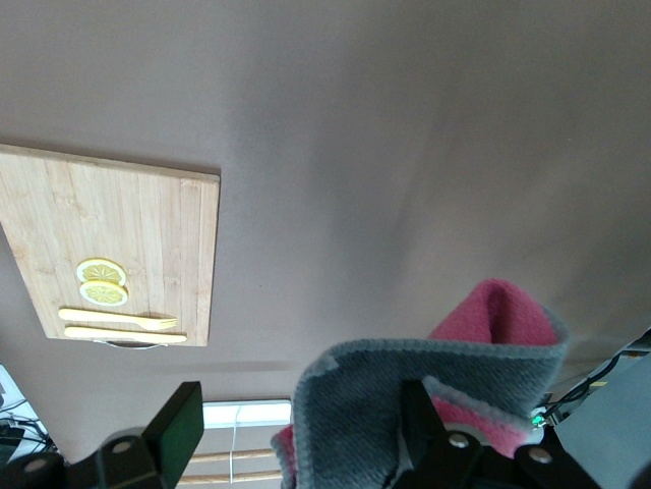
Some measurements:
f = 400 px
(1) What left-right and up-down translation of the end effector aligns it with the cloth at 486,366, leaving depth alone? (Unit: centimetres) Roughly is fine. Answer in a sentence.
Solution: The move is 7 centimetres to the right and 1 centimetre up.
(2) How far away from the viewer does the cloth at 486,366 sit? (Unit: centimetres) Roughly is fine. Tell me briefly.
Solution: Looks like 16 centimetres.
